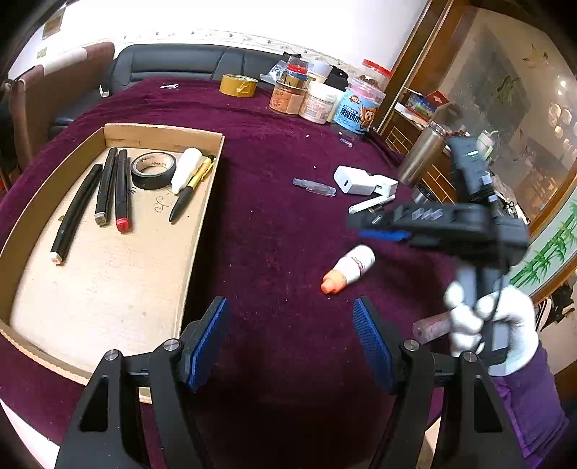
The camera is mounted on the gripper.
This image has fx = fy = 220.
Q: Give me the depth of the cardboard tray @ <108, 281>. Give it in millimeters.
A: Roughly 136 millimeters
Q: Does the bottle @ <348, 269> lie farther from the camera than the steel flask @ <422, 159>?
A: No
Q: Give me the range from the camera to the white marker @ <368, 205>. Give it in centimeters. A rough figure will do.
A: Roughly 32 centimeters
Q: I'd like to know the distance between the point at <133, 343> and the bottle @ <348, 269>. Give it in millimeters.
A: Roughly 196 millimeters
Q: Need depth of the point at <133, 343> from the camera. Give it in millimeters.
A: Roughly 119 millimeters
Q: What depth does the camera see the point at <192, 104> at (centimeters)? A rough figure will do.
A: Roughly 39 centimeters
